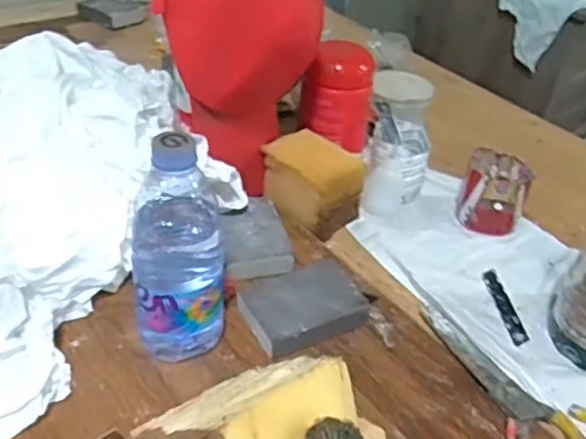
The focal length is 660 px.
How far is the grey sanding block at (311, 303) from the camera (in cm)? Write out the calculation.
Edge pixels: (248, 327), (354, 282)
Actual size ≈ 10.3 cm
Size in the image = √((354 − 248)² + (327 − 282)²) = 115 px
Distance = focal length × actual size / size in the image = 660 × 10.3 / 115 = 59.1 cm
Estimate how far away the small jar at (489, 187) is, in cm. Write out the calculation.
Edge pixels: (506, 153), (480, 234)
Actual size ≈ 9.4 cm
Size in the image = √((506 − 480)² + (234 − 153)²) = 85 px
Distance = focal length × actual size / size in the image = 660 × 9.4 / 85 = 73.0 cm
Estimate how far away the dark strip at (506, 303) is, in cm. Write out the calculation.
Edge pixels: (487, 270), (523, 344)
Actual size ≈ 7.8 cm
Size in the image = √((523 − 487)² + (344 − 270)²) = 82 px
Distance = focal length × actual size / size in the image = 660 × 7.8 / 82 = 62.8 cm
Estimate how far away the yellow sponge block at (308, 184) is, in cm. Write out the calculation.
Edge pixels: (314, 133), (314, 235)
Actual size ≈ 10.9 cm
Size in the image = 235 − 133 = 102 px
Distance = focal length × actual size / size in the image = 660 × 10.9 / 102 = 70.5 cm
